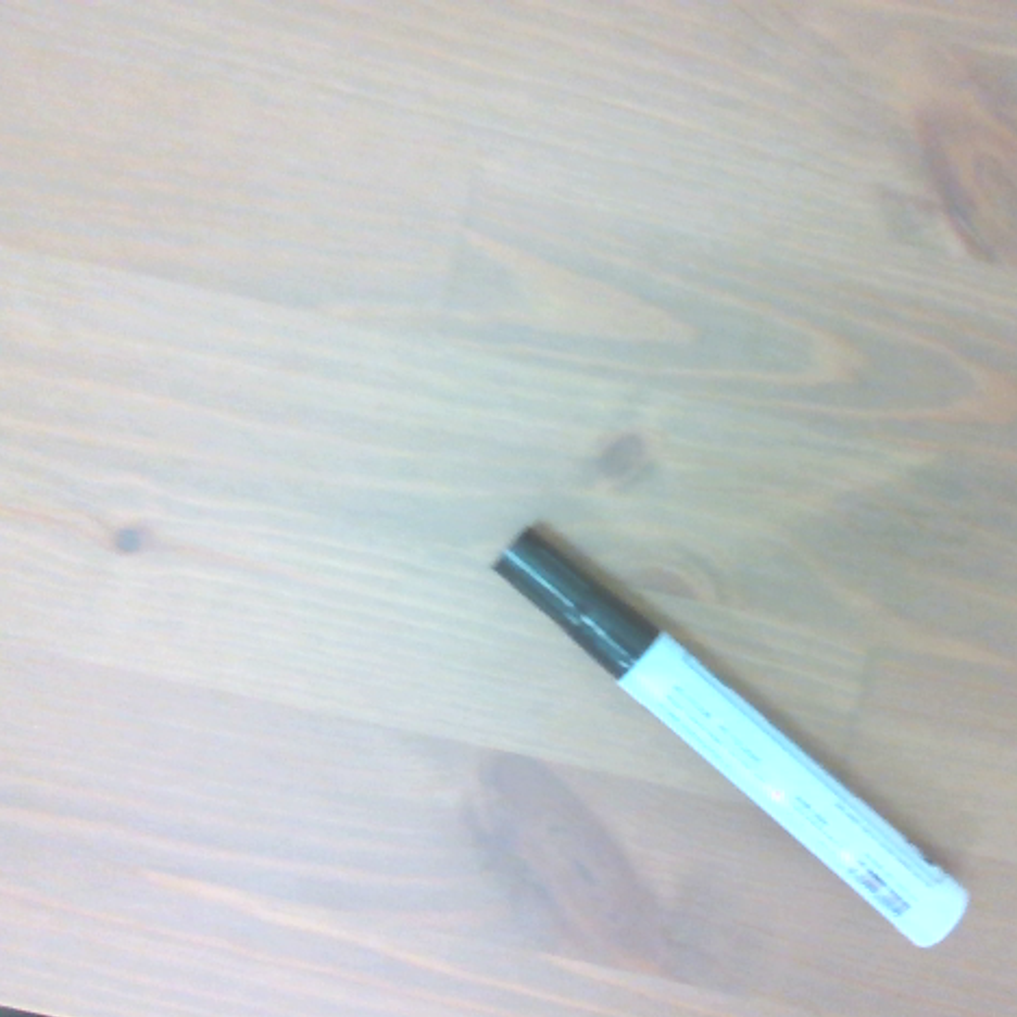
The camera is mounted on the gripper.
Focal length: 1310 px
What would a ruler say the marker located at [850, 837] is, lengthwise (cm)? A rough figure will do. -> 13
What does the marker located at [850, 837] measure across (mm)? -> 15
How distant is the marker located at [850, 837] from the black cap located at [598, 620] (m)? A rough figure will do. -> 0.07
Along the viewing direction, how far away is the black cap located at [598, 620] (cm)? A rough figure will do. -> 29
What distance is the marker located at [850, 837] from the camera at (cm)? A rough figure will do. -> 29
